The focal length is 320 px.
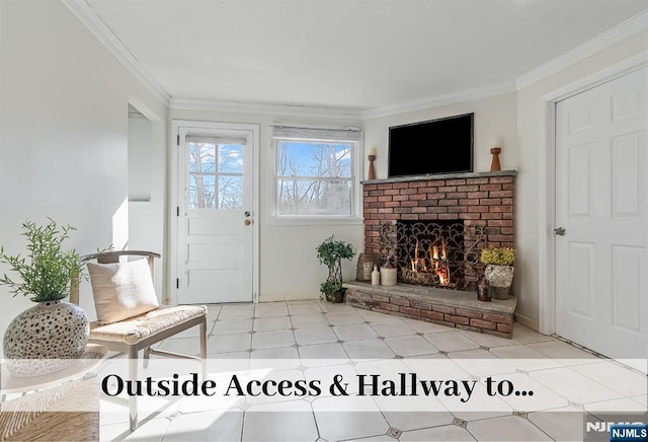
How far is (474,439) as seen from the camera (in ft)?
4.80

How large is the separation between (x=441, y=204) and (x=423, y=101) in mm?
1135

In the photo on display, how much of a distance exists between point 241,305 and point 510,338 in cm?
263

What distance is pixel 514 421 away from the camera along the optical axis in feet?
5.20

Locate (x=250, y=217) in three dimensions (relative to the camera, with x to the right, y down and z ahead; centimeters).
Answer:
(-83, -4, 366)

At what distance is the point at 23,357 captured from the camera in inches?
44.0

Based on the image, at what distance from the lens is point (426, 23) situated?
83.4 inches

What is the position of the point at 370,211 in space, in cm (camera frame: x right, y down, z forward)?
(55, -11, 382)

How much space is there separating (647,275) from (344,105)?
296 cm

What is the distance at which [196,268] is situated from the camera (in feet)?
11.7

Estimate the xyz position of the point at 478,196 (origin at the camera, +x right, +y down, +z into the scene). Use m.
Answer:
(1.52, -0.24, 3.17)

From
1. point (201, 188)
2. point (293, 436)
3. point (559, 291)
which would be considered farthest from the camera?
point (201, 188)

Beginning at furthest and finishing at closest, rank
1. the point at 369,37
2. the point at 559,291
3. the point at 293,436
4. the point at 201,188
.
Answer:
the point at 201,188 → the point at 559,291 → the point at 369,37 → the point at 293,436

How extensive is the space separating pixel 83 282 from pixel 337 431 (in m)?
1.75

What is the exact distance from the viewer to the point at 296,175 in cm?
380

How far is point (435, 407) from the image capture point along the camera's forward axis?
5.62 ft

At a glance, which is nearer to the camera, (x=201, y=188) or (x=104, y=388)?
(x=104, y=388)

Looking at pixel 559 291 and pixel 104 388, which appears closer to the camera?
pixel 104 388

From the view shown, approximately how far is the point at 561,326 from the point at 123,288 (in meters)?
3.25

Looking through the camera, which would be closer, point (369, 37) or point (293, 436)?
point (293, 436)

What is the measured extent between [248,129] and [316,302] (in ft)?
6.92

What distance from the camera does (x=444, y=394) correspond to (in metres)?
1.83

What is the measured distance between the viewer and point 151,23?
6.95 feet
